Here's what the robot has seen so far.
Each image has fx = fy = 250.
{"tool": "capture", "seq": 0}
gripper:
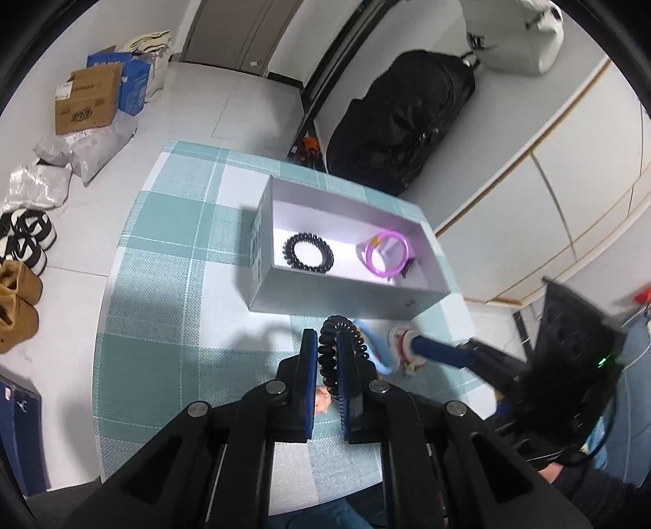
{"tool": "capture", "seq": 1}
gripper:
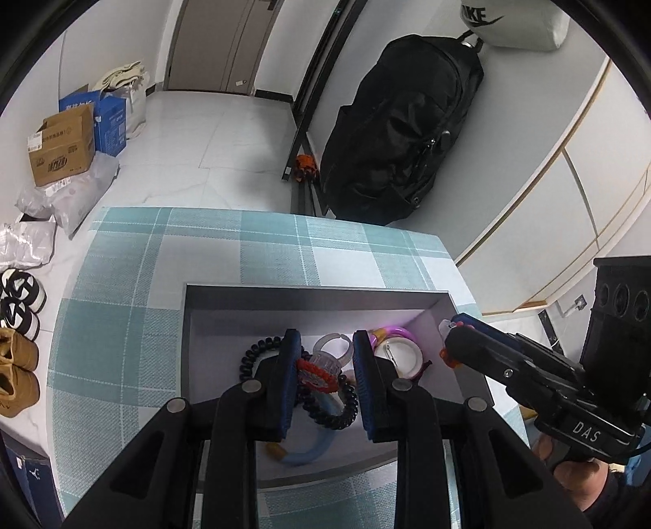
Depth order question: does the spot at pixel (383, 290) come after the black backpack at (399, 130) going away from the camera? no
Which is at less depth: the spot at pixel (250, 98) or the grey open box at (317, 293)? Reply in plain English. Weighing the spot at pixel (250, 98) against the grey open box at (317, 293) for camera distance, the nearer is the grey open box at (317, 293).
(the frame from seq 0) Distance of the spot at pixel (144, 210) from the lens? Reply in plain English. The distance between the lens and the spot at pixel (144, 210) is 183 mm.
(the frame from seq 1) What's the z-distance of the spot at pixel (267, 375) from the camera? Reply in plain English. Relative to the camera, the spot at pixel (267, 375) sits at a depth of 86 mm.
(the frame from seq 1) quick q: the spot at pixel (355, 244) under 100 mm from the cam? no
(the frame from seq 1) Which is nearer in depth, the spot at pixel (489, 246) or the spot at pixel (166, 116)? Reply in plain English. Of the two, the spot at pixel (489, 246) and the spot at pixel (166, 116), the one nearest the camera is the spot at pixel (489, 246).
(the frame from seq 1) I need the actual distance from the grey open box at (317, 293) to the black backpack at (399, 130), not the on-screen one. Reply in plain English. The grey open box at (317, 293) and the black backpack at (399, 130) sit about 347 mm from each other.
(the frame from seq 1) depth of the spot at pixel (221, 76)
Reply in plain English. The photo places the spot at pixel (221, 76) at a depth of 1521 mm.
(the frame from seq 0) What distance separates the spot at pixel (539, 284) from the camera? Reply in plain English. Relative to the camera, the spot at pixel (539, 284) sits at a depth of 1087 mm.
